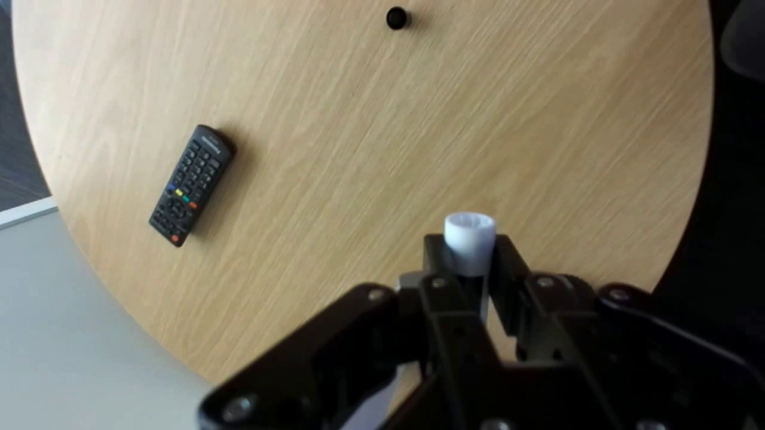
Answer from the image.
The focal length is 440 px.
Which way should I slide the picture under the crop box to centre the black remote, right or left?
right
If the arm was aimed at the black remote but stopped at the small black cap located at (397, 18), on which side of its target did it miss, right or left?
right
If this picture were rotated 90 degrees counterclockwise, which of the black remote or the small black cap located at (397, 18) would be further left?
the small black cap
